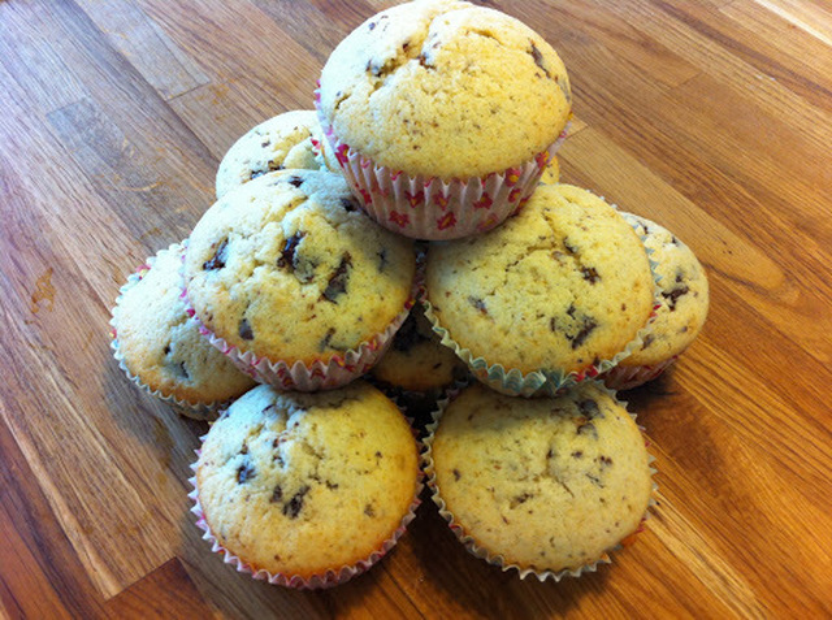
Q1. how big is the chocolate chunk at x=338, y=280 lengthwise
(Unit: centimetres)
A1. Roughly 1.5 cm.

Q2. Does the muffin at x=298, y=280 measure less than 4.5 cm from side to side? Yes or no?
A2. No.

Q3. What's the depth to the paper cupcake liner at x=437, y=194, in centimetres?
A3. Roughly 27.6 cm.

